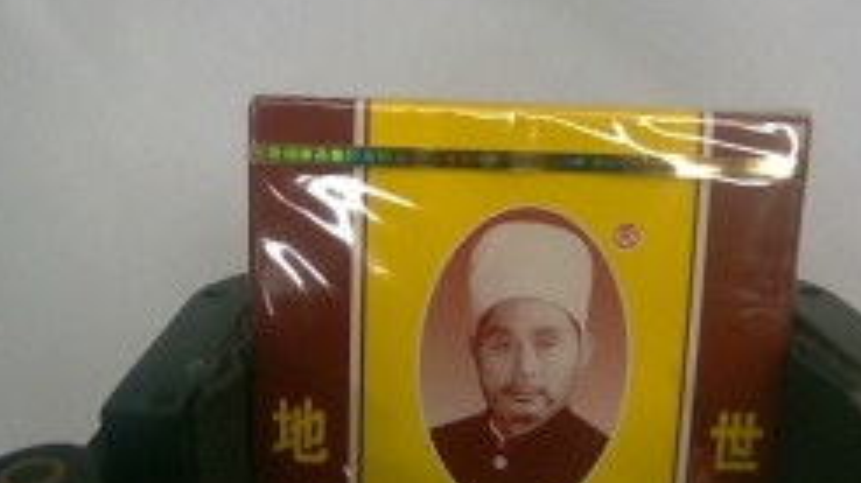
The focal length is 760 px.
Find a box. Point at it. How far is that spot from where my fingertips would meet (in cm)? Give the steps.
Where the fingertips would meet: at (496, 323), depth ~ 11.2 cm
Box: at (523, 260), depth ~ 8.1 cm
Forward = object depth - fingertip depth = 8.1 - 11.2 = -3.1 cm
Right of the fingertips ~ 0.0 cm
Down from the fingertips ~ -0.8 cm
Distance = sqrt(forward**2 + right**2 + down**2) = sqrt((-3.1)**2 + 0.0**2 + (-0.8)**2) = 3.2 cm
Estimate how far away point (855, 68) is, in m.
0.181
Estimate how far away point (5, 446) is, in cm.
15.7
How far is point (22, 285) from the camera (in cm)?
16.6
